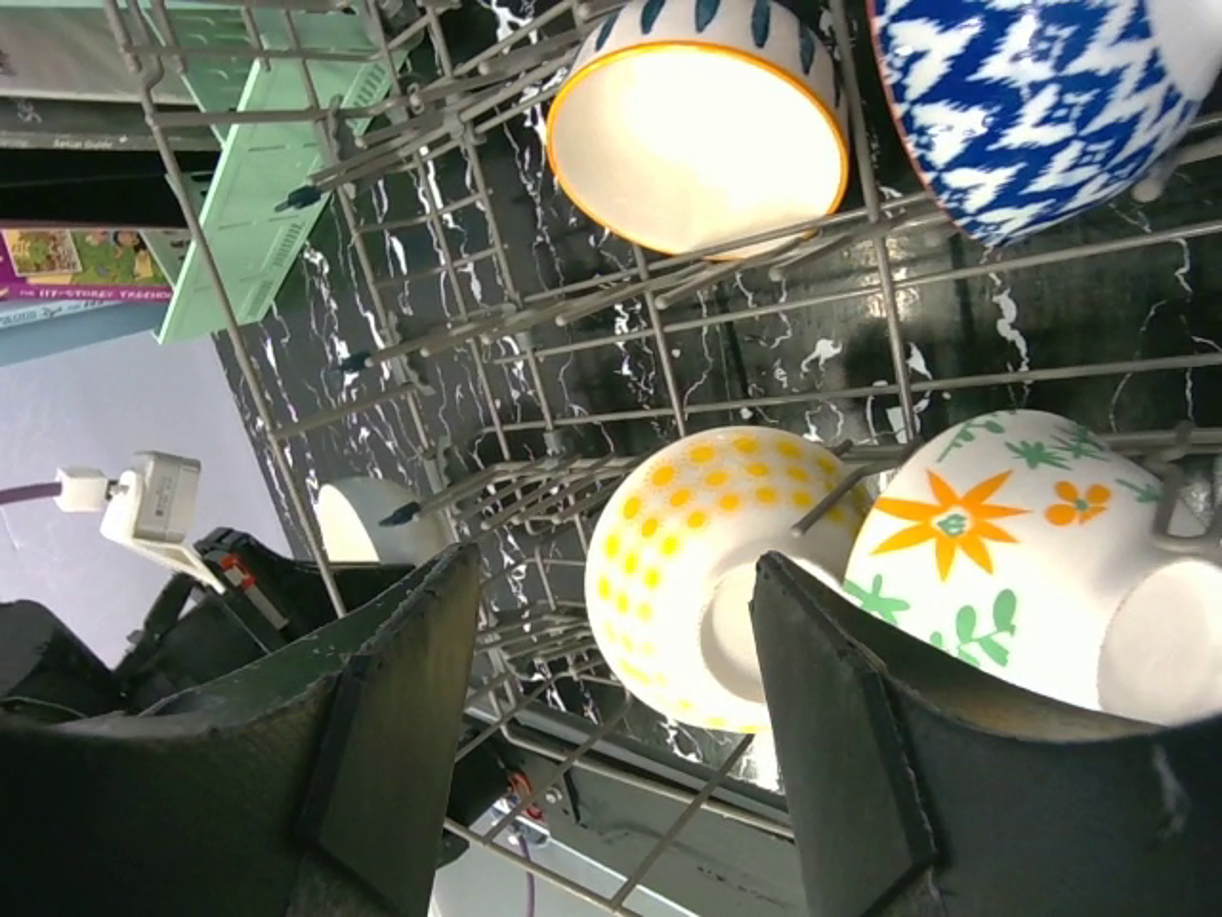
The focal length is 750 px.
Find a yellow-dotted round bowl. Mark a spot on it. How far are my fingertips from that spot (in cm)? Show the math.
Where the fingertips would meet: pixel (609, 564), depth ≈ 14.9 cm
Yellow-dotted round bowl: pixel (684, 530), depth ≈ 25.0 cm
Ahead = object depth - fingertip depth = 25.0 - 14.9 = 10.1 cm
Right of the fingertips ≈ 2.4 cm
Down from the fingertips ≈ 0.2 cm
Total distance = √(ahead² + right² + down²) = √(10.1² + 2.4² + 0.2²) = 10.4 cm
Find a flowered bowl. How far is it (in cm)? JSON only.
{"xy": [1003, 549], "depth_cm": 19.0}
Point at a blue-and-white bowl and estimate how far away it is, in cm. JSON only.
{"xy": [1037, 106], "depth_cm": 15.4}
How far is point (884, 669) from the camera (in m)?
0.085
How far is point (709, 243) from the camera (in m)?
0.326
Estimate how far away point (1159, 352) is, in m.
0.262
